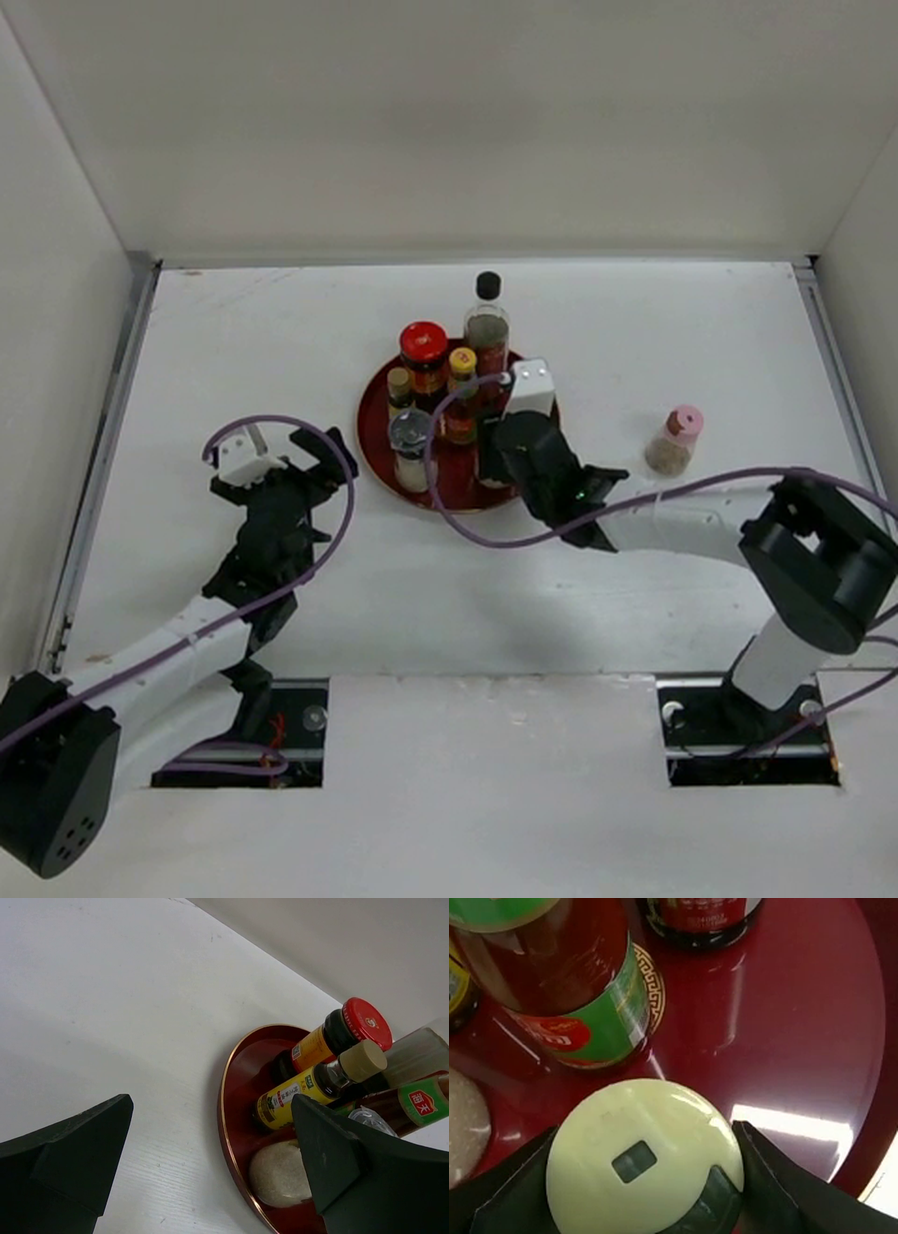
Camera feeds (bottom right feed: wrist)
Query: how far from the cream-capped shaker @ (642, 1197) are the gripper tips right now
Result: 0.031 meters
